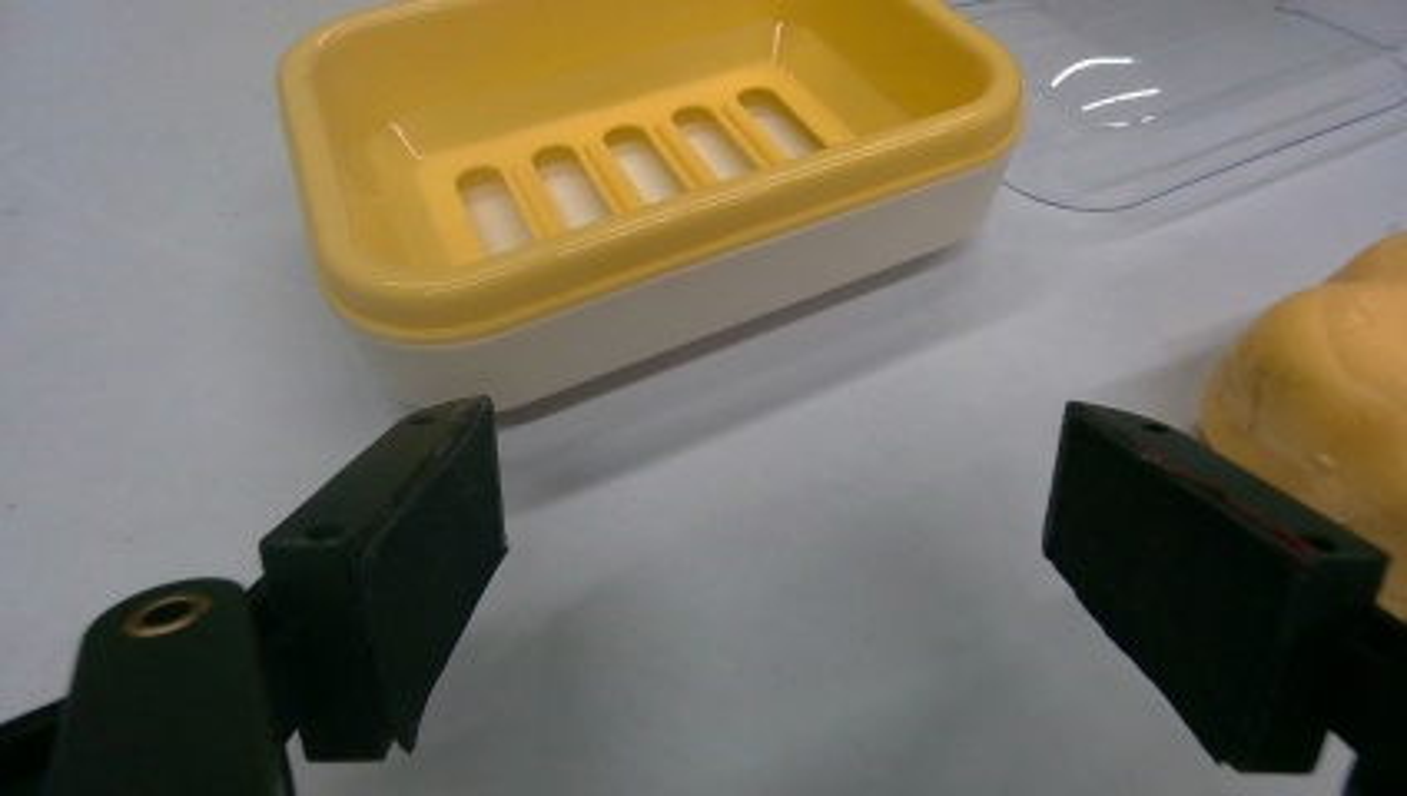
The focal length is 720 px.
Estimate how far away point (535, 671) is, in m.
0.106
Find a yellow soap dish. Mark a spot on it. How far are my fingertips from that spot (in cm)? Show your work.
Where the fingertips would meet: at (765, 446), depth ~ 11.4 cm
Yellow soap dish: at (602, 174), depth ~ 16.0 cm
Forward = object depth - fingertip depth = 16.0 - 11.4 = 4.6 cm
Right of the fingertips ~ -3.2 cm
Down from the fingertips ~ -5.7 cm
Straight-line distance = sqrt(forward**2 + right**2 + down**2) = sqrt(4.6**2 + (-3.2)**2 + (-5.7)**2) = 8.0 cm
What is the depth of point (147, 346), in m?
0.144
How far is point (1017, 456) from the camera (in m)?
0.126
